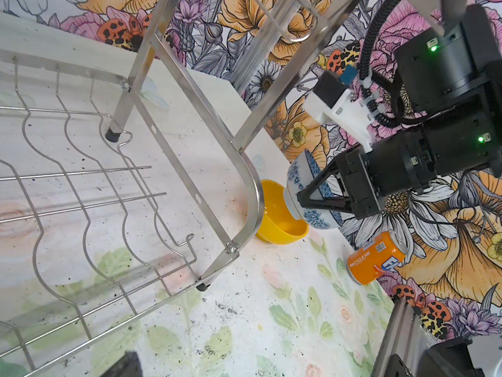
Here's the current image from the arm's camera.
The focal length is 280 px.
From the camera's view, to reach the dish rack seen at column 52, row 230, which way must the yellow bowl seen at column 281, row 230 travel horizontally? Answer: Left
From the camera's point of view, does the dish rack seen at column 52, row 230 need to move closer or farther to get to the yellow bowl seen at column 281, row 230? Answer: Farther
